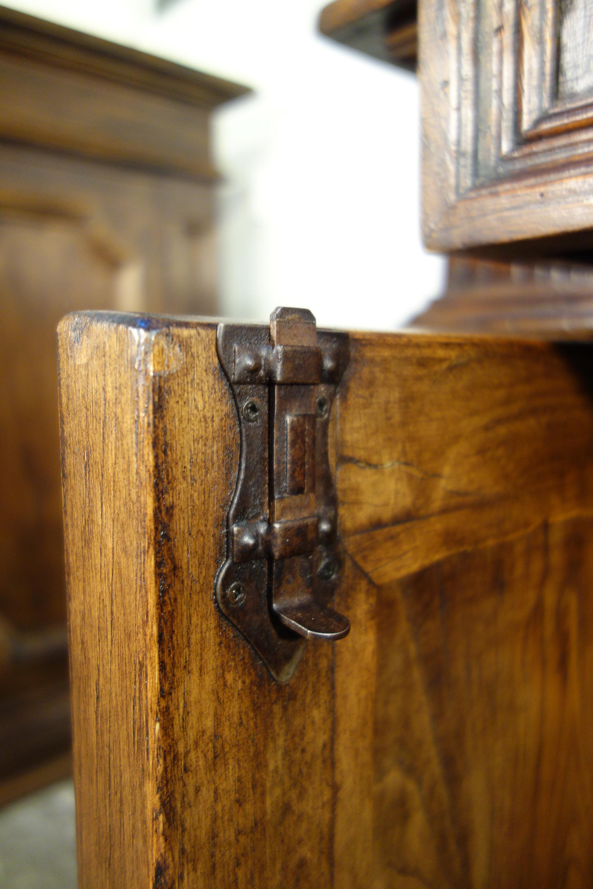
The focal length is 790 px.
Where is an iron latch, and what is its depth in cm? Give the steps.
Position in the image: (283, 487)
Edge pixels: (283, 308), (283, 679)
Size in the image = 679 - 308 = 371 px
Physical size: about 9.3 cm
Depth = focal length * physical size / size in the image = 790 * 9.3 / 371 = 19.8 cm
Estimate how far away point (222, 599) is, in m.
0.19
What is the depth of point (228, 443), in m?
0.19
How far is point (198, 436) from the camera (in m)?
0.18
